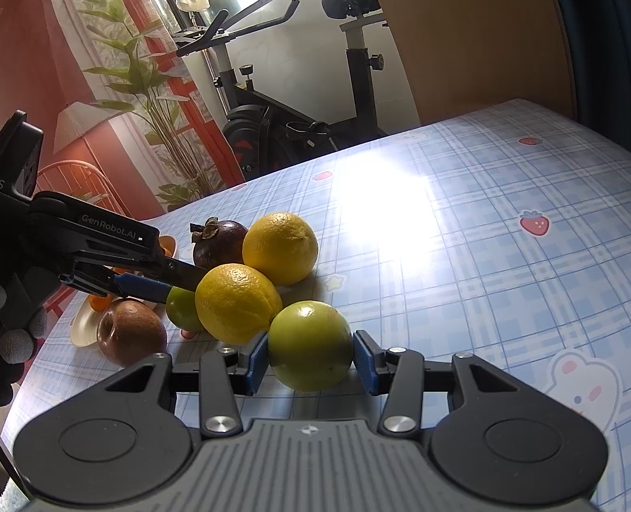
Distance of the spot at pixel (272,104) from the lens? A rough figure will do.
Roughly 106 centimeters
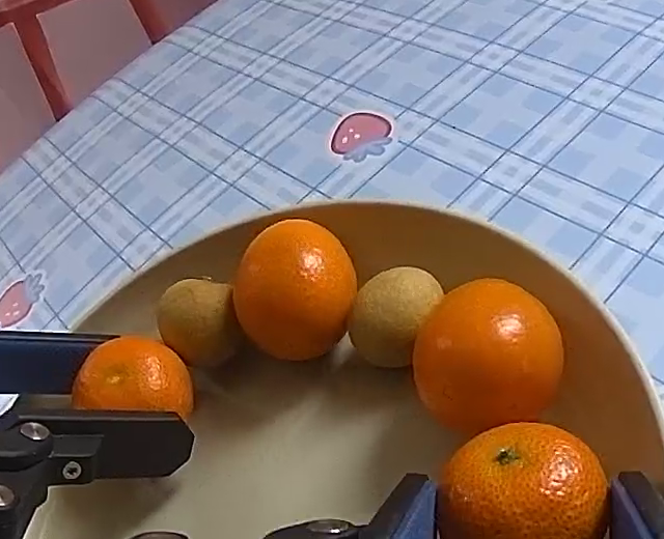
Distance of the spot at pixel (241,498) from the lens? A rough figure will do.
Roughly 21 centimeters
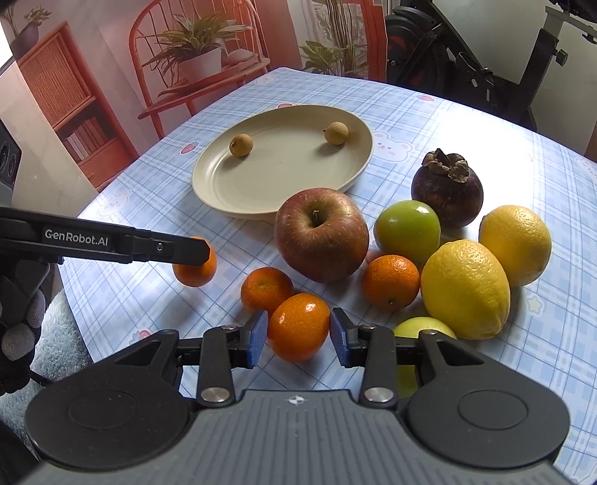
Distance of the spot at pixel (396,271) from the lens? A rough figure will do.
Roughly 16 centimeters
